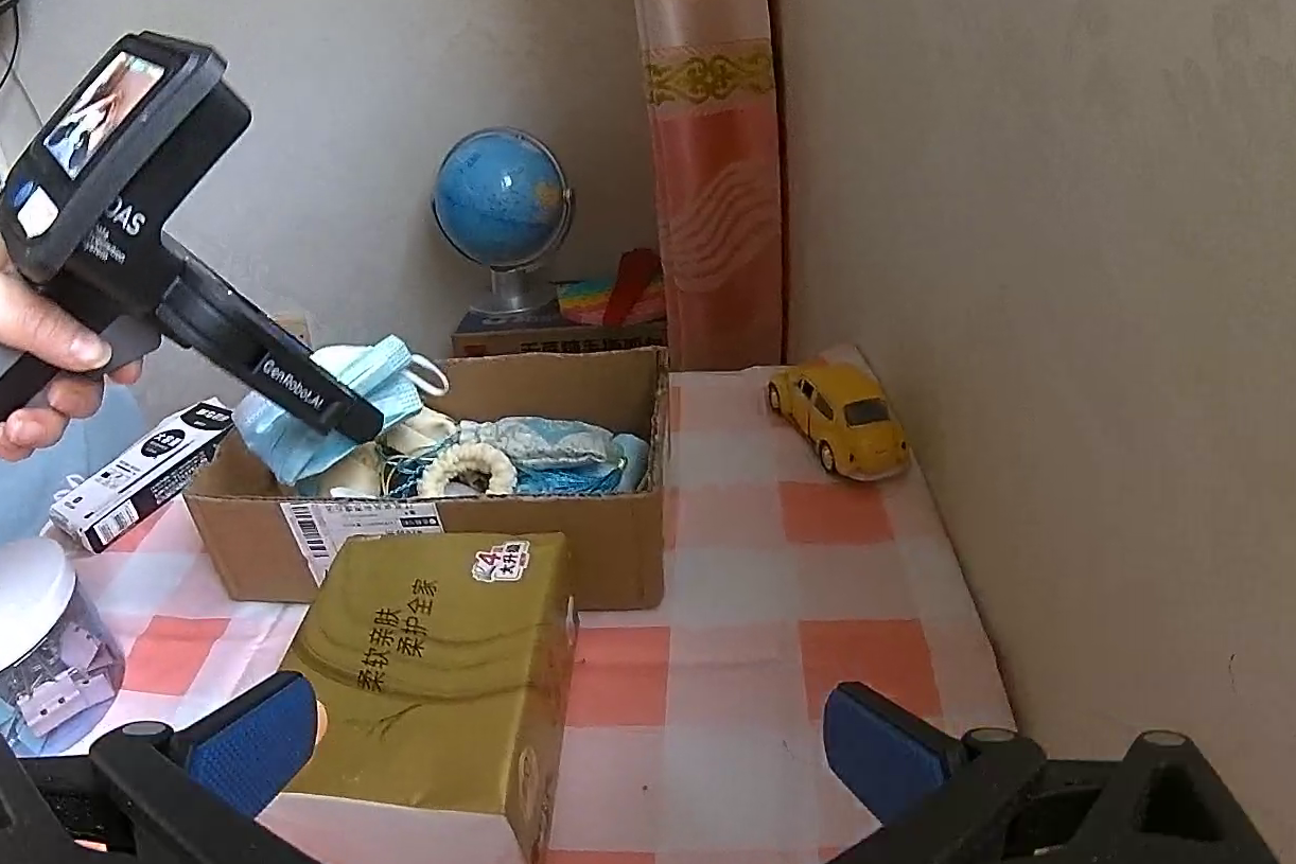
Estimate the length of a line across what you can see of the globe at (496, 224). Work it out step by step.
Physical size ≈ 19.2 cm
Endpoints: (453, 246), (569, 188)
Size in the image = √((569 − 453)² + (246 − 188)²) = 130 px
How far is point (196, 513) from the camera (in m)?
0.351
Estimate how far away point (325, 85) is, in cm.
115.5
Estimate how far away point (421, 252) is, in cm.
132.0
